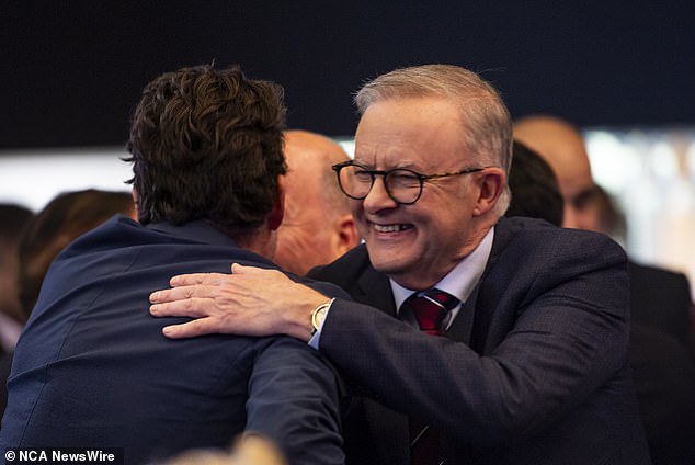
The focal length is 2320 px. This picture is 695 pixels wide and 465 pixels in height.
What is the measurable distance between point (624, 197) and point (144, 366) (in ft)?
37.0

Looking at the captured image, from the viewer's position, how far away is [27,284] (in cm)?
625

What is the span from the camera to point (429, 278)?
17.2 feet

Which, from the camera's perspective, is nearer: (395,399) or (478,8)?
(395,399)

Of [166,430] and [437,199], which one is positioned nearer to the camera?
[166,430]

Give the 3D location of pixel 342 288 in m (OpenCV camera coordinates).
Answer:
(-0.01, 0.13, 5.32)

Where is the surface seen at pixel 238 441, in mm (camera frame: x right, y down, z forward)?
(-175, 335, 3715)

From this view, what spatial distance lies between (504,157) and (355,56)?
27.9 feet

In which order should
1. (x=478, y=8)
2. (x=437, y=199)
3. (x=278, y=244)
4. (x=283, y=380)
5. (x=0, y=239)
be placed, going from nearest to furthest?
(x=283, y=380) → (x=437, y=199) → (x=278, y=244) → (x=0, y=239) → (x=478, y=8)

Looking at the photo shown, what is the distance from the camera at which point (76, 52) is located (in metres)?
13.9

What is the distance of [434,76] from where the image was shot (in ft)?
17.2

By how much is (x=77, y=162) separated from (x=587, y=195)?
19.9 ft

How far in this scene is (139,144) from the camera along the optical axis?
463 cm

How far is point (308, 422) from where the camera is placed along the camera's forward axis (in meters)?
3.88

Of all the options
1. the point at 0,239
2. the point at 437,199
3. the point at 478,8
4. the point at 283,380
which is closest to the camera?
the point at 283,380

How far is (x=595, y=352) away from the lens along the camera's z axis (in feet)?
15.4

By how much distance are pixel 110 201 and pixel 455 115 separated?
1685 millimetres

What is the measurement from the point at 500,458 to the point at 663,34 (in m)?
9.31

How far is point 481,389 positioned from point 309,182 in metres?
2.50

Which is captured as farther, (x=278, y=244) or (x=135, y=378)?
(x=278, y=244)

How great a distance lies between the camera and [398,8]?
13680 mm

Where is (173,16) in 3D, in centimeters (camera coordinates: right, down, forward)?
(-103, -128, 1380)

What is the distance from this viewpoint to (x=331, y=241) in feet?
22.4
